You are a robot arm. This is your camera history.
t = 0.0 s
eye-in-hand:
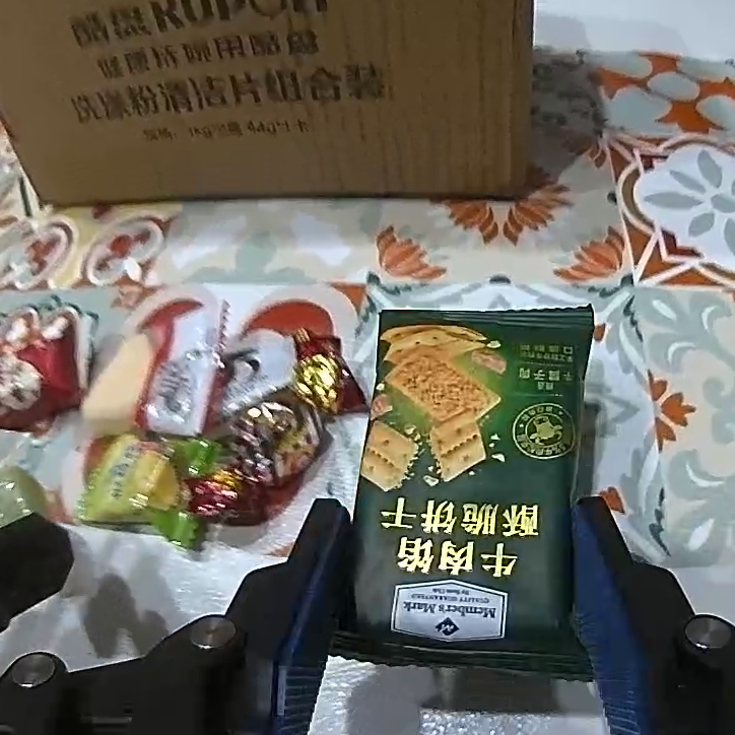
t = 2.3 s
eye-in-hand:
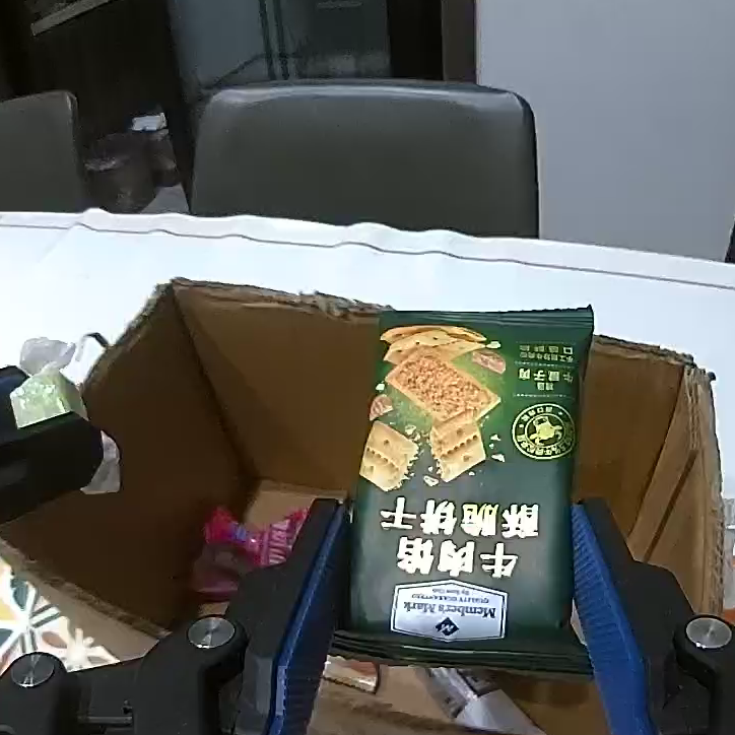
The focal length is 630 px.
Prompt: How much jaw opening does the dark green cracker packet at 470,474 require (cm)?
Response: 4.1

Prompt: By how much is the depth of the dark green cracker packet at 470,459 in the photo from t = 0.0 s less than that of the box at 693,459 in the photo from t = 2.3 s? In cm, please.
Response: 8.6

